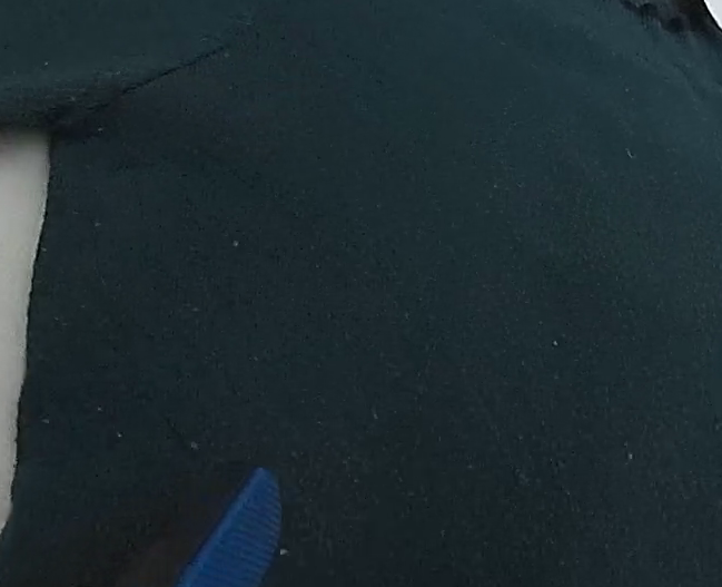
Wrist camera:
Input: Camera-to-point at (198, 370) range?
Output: Approximately 15.5 cm.
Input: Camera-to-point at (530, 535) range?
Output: Approximately 15.6 cm.
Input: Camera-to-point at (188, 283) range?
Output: Approximately 16.8 cm.
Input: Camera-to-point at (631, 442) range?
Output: Approximately 17.9 cm.
